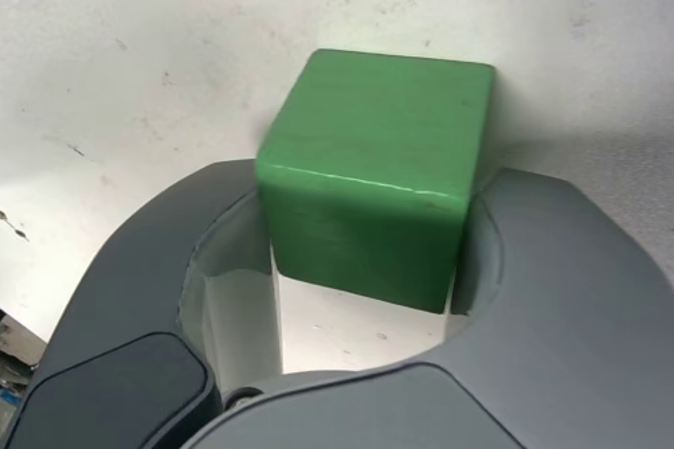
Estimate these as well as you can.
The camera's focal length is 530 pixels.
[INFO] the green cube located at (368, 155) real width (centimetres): 4.0
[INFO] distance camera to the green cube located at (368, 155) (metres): 0.098
